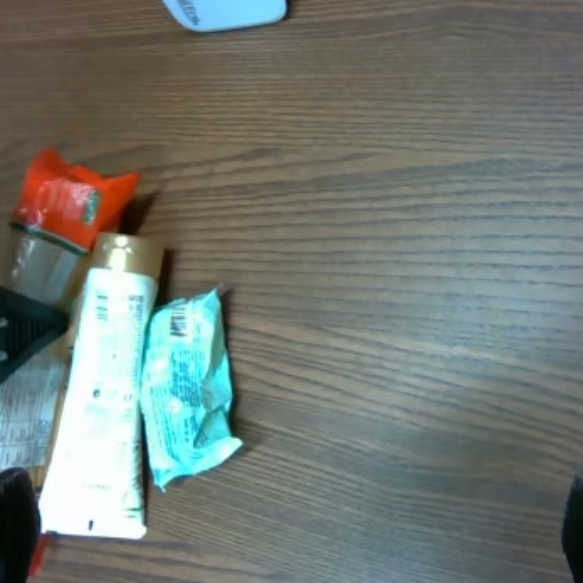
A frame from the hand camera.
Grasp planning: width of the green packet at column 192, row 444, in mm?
Probably around 57 mm.

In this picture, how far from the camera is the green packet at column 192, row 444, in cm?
34.3 cm or so.

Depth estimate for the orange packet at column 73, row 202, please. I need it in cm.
Its depth is about 38.5 cm.

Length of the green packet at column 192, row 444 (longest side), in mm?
113 mm or so.

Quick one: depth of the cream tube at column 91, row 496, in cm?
It's about 37.6 cm away.

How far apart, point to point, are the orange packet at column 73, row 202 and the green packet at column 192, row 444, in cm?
Straight line: 19.0 cm.

